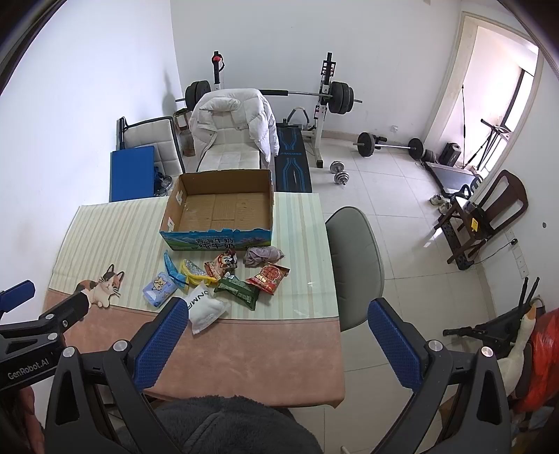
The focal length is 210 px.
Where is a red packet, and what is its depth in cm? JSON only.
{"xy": [269, 275], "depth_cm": 60.9}
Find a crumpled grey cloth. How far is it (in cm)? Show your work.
Position in the image: (262, 254)
Edge pixels: (243, 258), (283, 254)
Apparent size = sqrt((283 - 243)**2 + (258 - 254)**2) = 40 px
True size ~ 12.3 cm
Distance from the camera = focal length * true size / apparent size = 210 * 12.3 / 40 = 64.6 cm
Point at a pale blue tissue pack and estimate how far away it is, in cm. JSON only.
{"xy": [159, 287], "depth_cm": 56.6}
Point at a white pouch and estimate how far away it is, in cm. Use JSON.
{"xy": [206, 307], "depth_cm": 54.8}
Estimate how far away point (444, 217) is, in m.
1.474
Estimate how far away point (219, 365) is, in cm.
47.1
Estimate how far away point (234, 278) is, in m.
0.602
